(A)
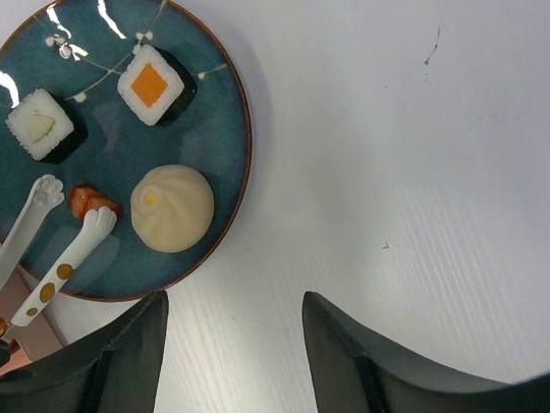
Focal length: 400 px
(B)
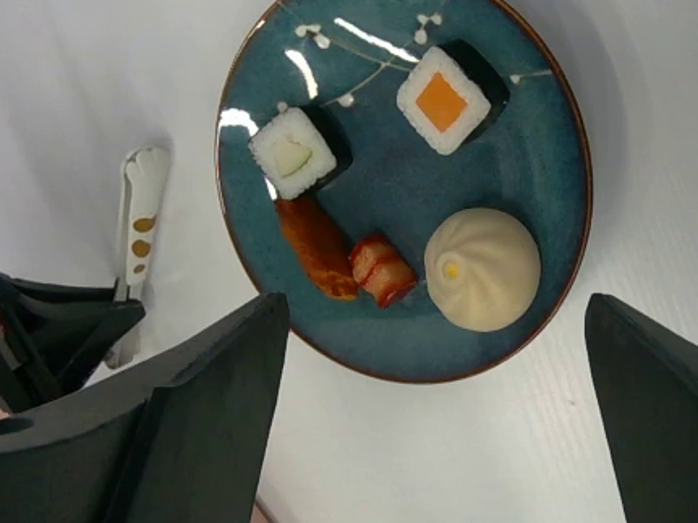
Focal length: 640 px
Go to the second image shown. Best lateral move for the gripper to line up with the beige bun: right.
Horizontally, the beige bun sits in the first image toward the left.
